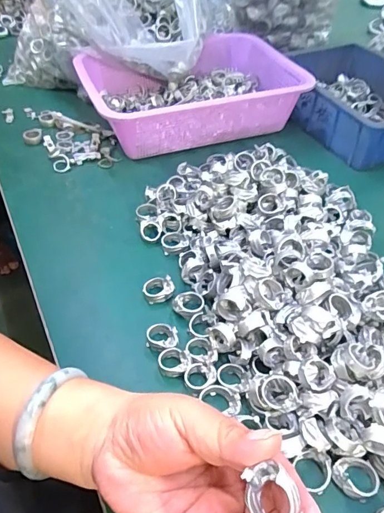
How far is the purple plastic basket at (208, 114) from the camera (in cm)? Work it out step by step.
Opposite edges: (94, 106), (314, 76)
Actual span ≈ 33.1 cm
Span in pixels = √((314 − 94)² + (106 − 76)²) = 222 px
Focal length ≈ 410 px
Depth = focal length × actual span ÷ span in pixels = 410 × 33.1 ÷ 222 = 61.1 cm
